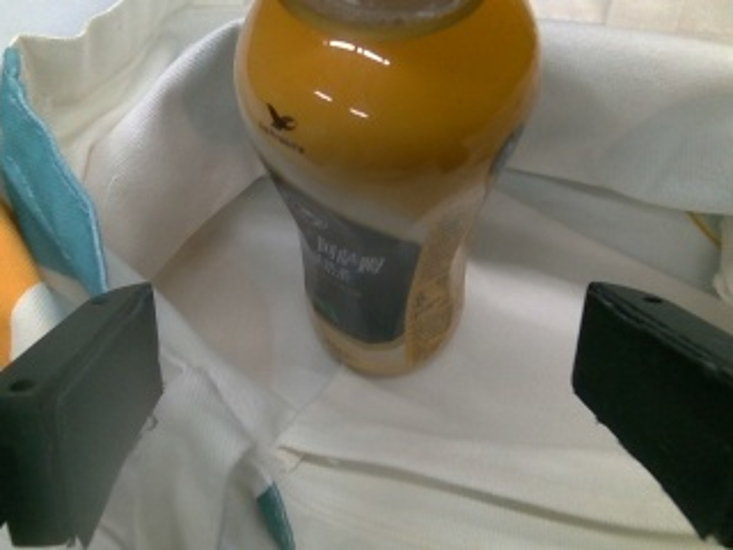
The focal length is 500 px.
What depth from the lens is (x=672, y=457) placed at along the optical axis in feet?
0.26

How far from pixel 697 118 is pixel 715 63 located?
0.58 inches

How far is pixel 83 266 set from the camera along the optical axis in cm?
12.8

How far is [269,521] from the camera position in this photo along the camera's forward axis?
0.376 ft

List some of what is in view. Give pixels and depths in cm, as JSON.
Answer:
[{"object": "amber plastic drink bottle", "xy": [385, 173], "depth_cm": 8.9}]

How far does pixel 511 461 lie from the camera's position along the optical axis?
5.59 inches

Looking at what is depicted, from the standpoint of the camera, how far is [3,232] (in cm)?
12.5

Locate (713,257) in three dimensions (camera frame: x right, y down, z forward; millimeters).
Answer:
(145, -7, 223)

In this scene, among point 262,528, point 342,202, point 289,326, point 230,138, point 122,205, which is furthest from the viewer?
point 289,326

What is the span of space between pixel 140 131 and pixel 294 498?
11.7cm

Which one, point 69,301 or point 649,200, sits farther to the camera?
point 649,200

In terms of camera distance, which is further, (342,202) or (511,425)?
(511,425)

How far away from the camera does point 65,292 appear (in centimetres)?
13.4

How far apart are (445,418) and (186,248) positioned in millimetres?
128

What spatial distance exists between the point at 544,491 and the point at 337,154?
0.10 m

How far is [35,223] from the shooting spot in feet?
0.45

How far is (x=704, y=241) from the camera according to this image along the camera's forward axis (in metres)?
0.23

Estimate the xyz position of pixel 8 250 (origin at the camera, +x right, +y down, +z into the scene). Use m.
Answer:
(-0.095, -0.006, 0.123)
